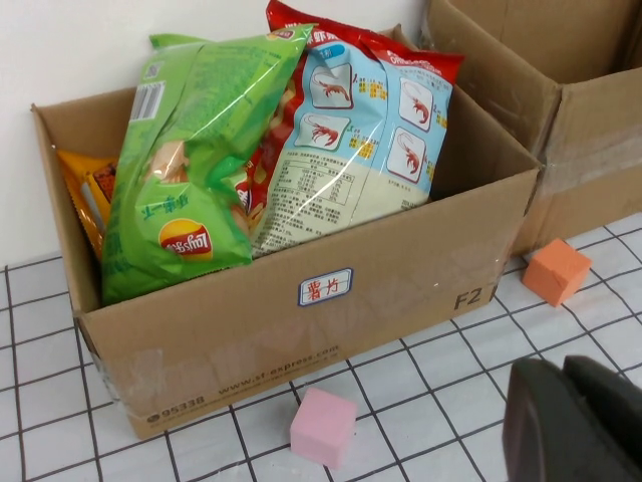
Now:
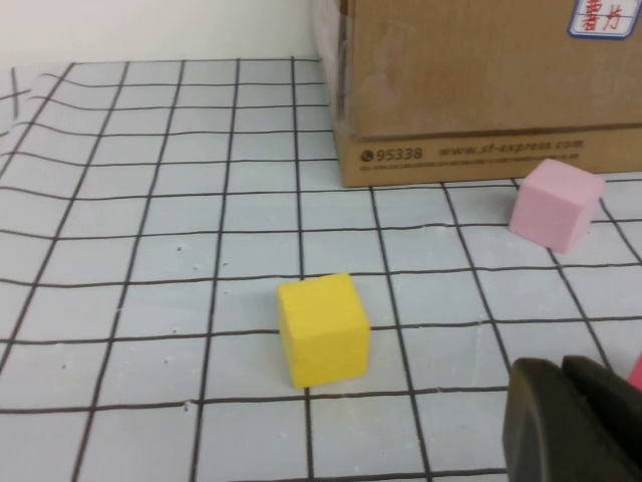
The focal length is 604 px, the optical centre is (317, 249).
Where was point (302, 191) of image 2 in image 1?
[100, 455]
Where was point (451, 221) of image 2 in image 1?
[242, 455]
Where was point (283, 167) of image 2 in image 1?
[77, 424]
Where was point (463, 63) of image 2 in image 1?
[217, 349]
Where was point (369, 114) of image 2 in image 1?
[144, 401]
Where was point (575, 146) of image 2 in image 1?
[332, 350]
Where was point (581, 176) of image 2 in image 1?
[336, 406]
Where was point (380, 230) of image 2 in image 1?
out of view
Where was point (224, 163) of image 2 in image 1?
[16, 435]
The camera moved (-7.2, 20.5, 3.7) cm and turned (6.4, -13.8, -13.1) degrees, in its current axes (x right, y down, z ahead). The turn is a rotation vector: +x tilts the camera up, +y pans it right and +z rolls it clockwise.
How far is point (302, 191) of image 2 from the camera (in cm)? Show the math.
In image 1: (100, 455)
Lens distortion: small
With the camera's turn undone = (100, 455) rotated by (-6.4, 13.8, 13.1) degrees = (201, 479)
Disparity in y = 479 - 191 = 288 px
Pixels from centre = 479 - 249 = 230 px
Depth = (focal length * move down - pixels from centre * move ahead) / disparity = (604 * 20.5 - 230 * 3.7) / 288 = (12382 - 851) / 288 = 11531 / 288 = 40.0 cm
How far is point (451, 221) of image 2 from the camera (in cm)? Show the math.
In image 1: (242, 455)
Lens distortion: small
With the camera's turn undone = (242, 455) rotated by (-6.4, 13.8, 13.1) degrees = (333, 524)
Disparity in y = 524 - 221 = 303 px
Pixels from centre = 524 - 249 = 275 px
Depth = (focal length * move down - pixels from centre * move ahead) / disparity = (604 * 20.5 - 275 * 3.7) / 303 = (12382 - 1017.5) / 303 = 11364.5 / 303 = 37.5 cm
